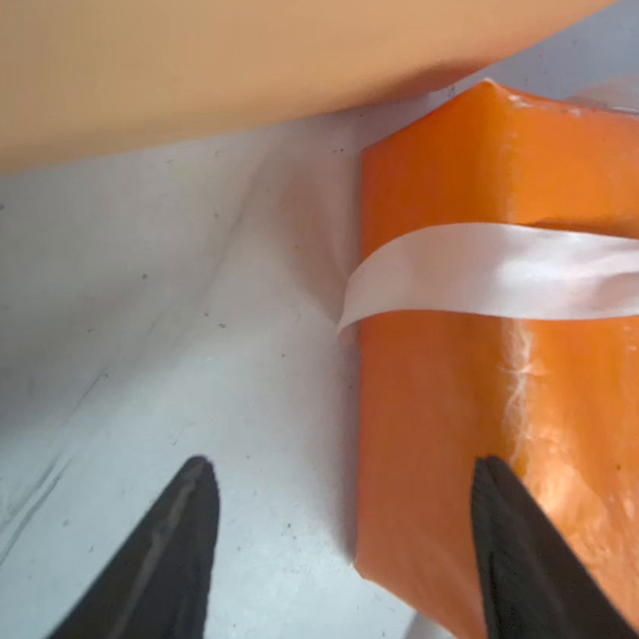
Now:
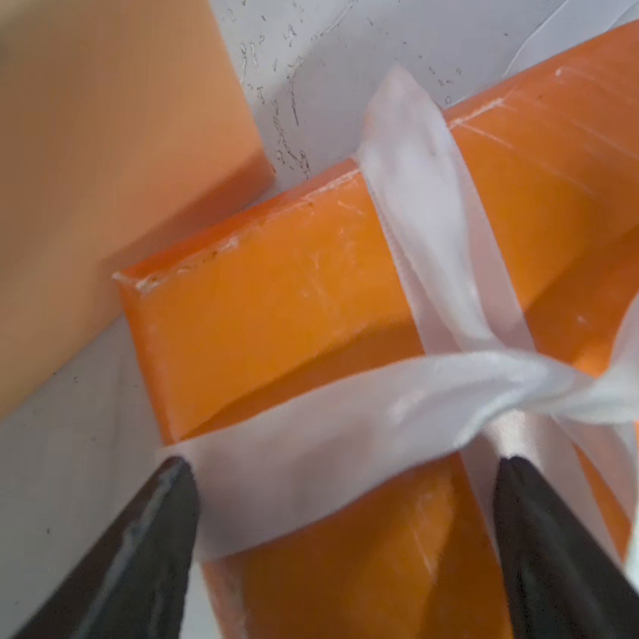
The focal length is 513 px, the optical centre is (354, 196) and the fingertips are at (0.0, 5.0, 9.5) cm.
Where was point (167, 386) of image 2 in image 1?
[515, 180]
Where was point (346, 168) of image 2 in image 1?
[636, 113]
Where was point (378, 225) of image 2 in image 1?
out of view
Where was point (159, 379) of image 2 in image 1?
[510, 173]
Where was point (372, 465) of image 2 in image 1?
out of view
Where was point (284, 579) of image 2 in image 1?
[560, 350]
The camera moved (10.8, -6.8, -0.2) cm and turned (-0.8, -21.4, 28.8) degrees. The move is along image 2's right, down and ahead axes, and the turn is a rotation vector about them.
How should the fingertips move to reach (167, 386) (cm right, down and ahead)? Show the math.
Same point in image 1: (515, 180)
Lens distortion: small
Corrected for the turn = (515, 180) rotated by (0.8, 21.4, -28.8) degrees = (719, 23)
Disparity in x = 719 - 167 = 552 px
Pixels from centre = 719 - 354 = 365 px
Depth = (focal length * move right - pixels from centre * move ahead) / disparity = (513 * 10.8 - 365 * (-0.2)) / 552 = (5540.4 - (-73)) / 552 = 5613.4 / 552 = 10.2 cm
Right of the camera ≈ -3.7 cm
Down from the camera ≈ 3.5 cm
From the fingertips = (right, down, depth) - fingertips = (-3.7, 3.5, 10.2) - (0.0, 5.0, 9.5) = (-3.7, -1.5, 0.7) cm
Would closing now pinch that exact spot? maybe
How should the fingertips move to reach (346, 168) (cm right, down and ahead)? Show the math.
Same point in image 1: (636, 113)
Lens distortion: small
Corrected for the turn = (636, 113) rotated by (0.8, 21.4, -28.8) degrees = (842, -148)
Disparity in x = 842 - 346 = 496 px
Pixels from centre = 842 - 354 = 488 px
Depth = (focal length * move right - pixels from centre * move ahead) / disparity = (513 * 10.8 - 488 * (-0.2)) / 496 = (5540.4 - (-97.6)) / 496 = 5638 / 496 = 11.4 cm
Right of the camera = (x - centre x) * depth / focal length = (346 - 354) * 11.4 / 513 = -0.2 cm
Down from the camera = (y - centre y) * depth / focal length = (168 - 196) * 11.4 / 513 = -0.6 cm
From the fingertips = (right, down, depth) - fingertips = (-0.2, -0.6, 11.4) - (0.0, 5.0, 9.5) = (-0.2, -5.6, 1.9) cm
Would closing now pinch that exact spot? no
